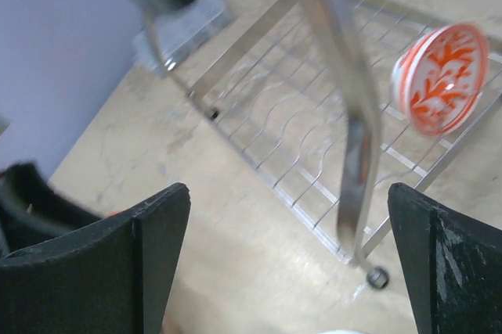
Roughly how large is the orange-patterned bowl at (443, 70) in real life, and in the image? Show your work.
Physical size ≈ 10.9 cm
Edge pixels: (443, 28), (443, 134)
Size in the image = 134 − 28 = 106 px
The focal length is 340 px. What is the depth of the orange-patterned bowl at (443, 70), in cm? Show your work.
Distance from the camera = focal length × physical size / size in the image = 340 × 10.9 / 106 = 35.0 cm
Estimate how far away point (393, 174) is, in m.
0.41
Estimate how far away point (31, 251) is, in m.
0.08
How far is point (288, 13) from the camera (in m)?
0.63
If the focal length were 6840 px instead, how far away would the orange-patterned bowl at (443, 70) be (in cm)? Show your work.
Distance from the camera = focal length × physical size / size in the image = 6840 × 10.9 / 106 = 703.4 cm
